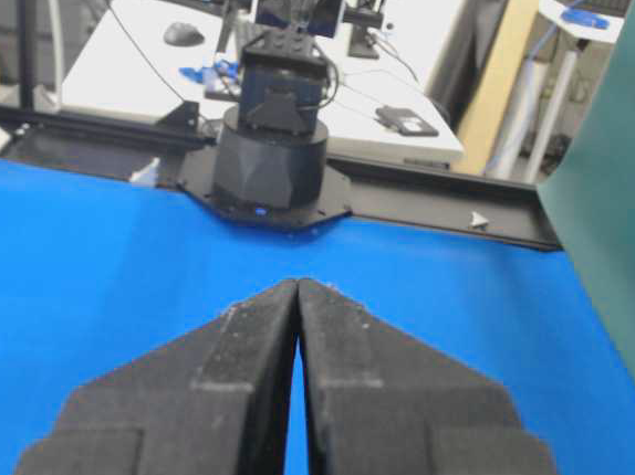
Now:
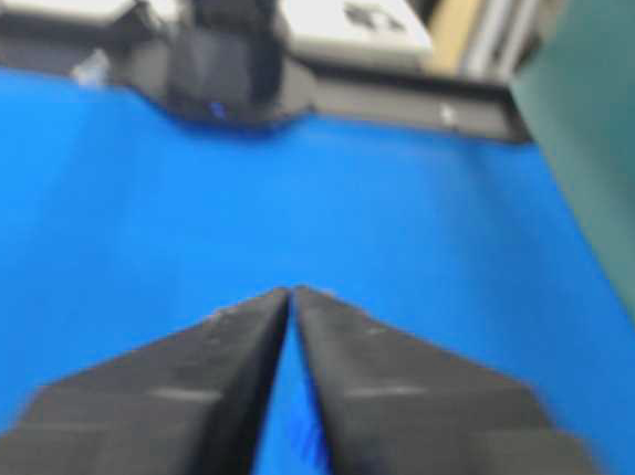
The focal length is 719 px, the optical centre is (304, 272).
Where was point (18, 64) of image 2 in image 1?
[76, 166]
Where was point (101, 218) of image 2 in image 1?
[151, 313]
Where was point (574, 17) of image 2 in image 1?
[599, 134]
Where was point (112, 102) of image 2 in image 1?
[162, 203]
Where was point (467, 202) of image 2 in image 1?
[498, 306]
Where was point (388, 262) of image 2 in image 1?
hidden
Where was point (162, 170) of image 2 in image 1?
[208, 269]
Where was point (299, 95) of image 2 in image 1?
[337, 200]
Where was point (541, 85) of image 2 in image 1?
[569, 196]
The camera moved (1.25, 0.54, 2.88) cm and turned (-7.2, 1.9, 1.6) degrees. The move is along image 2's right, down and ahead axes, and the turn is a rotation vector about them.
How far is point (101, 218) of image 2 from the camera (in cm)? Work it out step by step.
In image 1: (151, 313)
Lens distortion: small
With the camera's turn undone = (151, 313) rotated by (7.2, -1.9, -1.6) degrees = (126, 227)
Parallax in x = 126 - 101 = 25 px
Pixels from centre = 126 - 304 = -178 px
Depth = (focal length × move right - pixels from centre × move ahead) / parallax = (719 × 1.25 - (-178) × 2.88) / 25 = (898.75 - (-512.64)) / 25 = 1411.39 / 25 = 56.5 cm
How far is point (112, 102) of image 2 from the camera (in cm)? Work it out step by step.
In image 1: (162, 203)
Lens distortion: small
With the camera's turn undone = (162, 203) rotated by (7.2, -1.9, -1.6) degrees = (131, 114)
Parallax in x = 131 - 112 = 19 px
Pixels from centre = 131 - 304 = -173 px
Depth = (focal length × move right - pixels from centre × move ahead) / parallax = (719 × 1.25 - (-173) × 2.88) / 19 = (898.75 - (-498.24)) / 19 = 1396.99 / 19 = 73.5 cm
